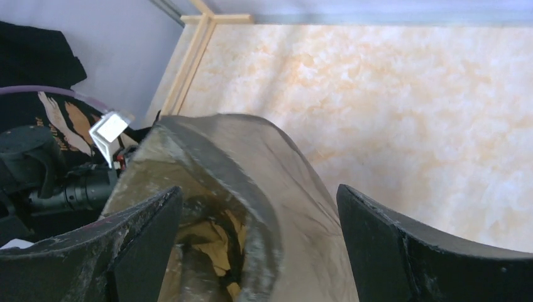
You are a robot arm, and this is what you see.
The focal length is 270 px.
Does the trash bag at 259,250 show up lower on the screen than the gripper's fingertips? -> Yes
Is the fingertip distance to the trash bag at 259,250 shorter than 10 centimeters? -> Yes
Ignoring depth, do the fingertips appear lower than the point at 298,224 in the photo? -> No
